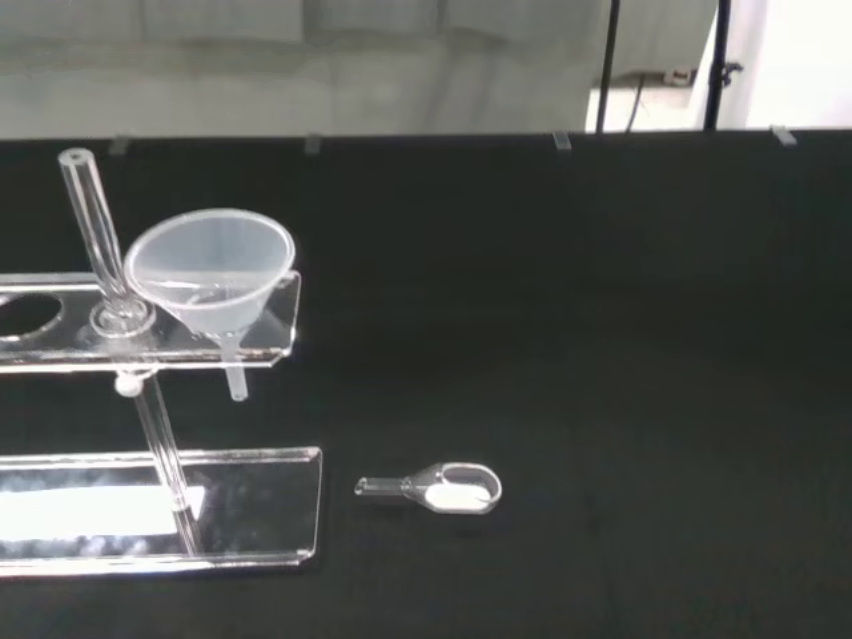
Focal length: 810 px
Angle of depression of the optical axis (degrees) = 40°
